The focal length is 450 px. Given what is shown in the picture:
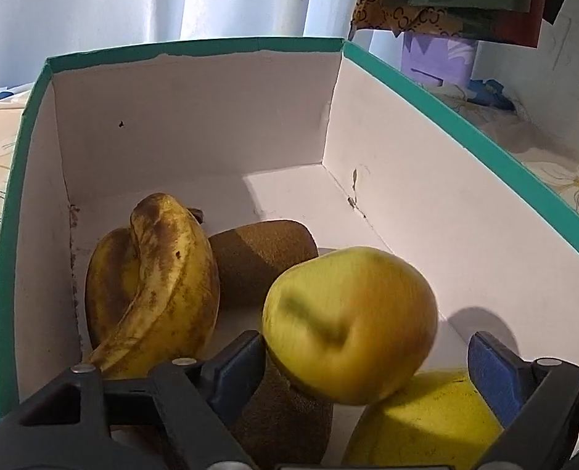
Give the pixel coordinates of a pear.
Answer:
(422, 425)

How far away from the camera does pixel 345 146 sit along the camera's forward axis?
0.34m

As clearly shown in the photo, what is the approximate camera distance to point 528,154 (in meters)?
0.43

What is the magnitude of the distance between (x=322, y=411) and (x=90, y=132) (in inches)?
8.89

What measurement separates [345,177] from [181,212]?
162 millimetres

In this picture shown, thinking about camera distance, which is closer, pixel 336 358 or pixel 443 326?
pixel 336 358

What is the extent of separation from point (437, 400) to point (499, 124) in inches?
16.90

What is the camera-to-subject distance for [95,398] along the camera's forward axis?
7.8 centimetres

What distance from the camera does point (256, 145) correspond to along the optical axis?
34.1 centimetres

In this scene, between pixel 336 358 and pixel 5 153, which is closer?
pixel 336 358

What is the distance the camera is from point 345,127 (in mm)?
331

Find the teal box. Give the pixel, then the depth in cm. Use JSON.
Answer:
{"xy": [514, 178], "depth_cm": 19.2}

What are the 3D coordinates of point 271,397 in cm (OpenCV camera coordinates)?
(-0.9, 6.4, 17.4)

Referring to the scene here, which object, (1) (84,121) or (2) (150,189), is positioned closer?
(1) (84,121)

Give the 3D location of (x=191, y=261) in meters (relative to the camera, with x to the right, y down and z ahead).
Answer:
(-0.040, 0.011, 0.185)

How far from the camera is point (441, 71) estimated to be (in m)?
0.36

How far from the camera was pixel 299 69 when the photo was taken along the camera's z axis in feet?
1.02

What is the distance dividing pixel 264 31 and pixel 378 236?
347 mm

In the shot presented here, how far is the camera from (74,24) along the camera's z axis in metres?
0.48

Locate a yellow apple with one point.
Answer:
(351, 323)
